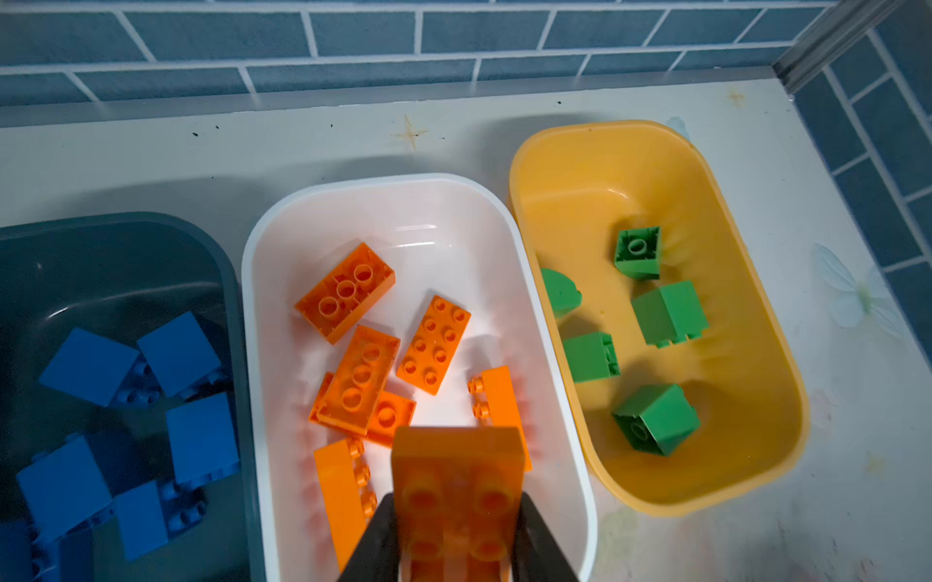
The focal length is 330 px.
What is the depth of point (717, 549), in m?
0.25
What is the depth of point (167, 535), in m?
0.17
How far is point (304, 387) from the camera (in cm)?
21.9
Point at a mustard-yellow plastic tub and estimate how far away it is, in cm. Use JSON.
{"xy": [600, 178], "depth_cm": 28.1}
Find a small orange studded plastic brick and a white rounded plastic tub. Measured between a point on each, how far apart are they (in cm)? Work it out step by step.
Small orange studded plastic brick: at (425, 362), depth ≈ 23.0 cm
White rounded plastic tub: at (432, 221), depth ≈ 23.8 cm
Difference across the image ≈ 9.5 cm
Depth difference = 23.8 − 23.0 = 0.8 cm
Total distance = √(difference across the image² + depth difference²) = √(9.5² + 0.8²) = 9.5 cm
